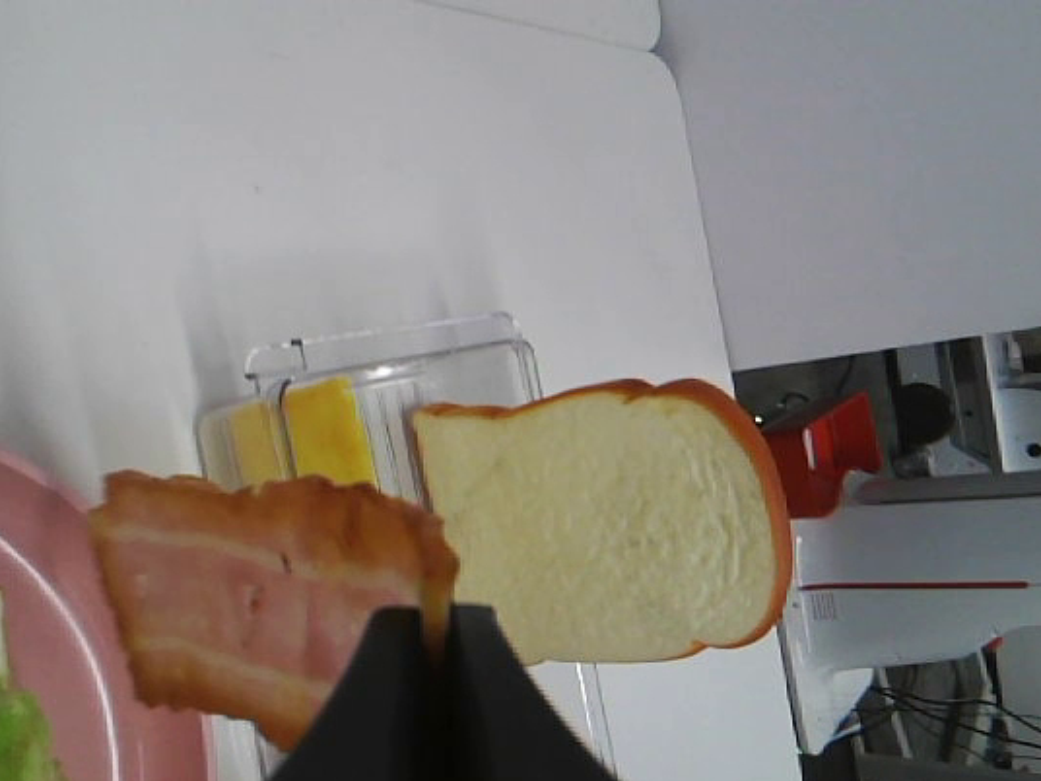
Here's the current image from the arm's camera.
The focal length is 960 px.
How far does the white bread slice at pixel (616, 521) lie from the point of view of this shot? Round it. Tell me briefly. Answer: Close to 14 inches.
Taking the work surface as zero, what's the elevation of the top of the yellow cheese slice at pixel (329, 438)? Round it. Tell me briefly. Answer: It reaches 3 inches.
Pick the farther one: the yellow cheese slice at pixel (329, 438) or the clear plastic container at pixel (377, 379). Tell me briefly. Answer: It would be the clear plastic container.
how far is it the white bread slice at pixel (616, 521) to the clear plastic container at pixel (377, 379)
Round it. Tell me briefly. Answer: Approximately 4 inches.
